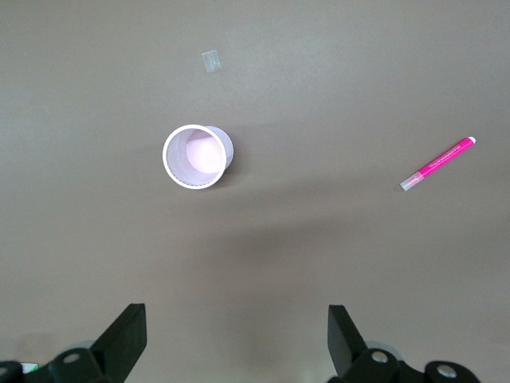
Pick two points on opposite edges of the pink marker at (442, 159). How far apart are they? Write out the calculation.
Physical size ~ 13.2 cm
Endpoints: (402, 187), (473, 138)
Apparent size = sqrt((473 - 402)**2 + (187 - 138)**2) = 86 px
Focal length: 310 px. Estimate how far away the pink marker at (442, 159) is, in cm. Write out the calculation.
Distance = focal length * physical size / apparent size = 310 * 13.2 / 86 = 47.6 cm
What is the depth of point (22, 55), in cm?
50.3
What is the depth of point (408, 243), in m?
0.542
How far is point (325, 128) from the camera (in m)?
0.502
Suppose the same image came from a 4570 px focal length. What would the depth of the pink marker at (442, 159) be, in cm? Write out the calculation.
Distance = focal length * physical size / apparent size = 4570 * 13.2 / 86 = 701.4 cm
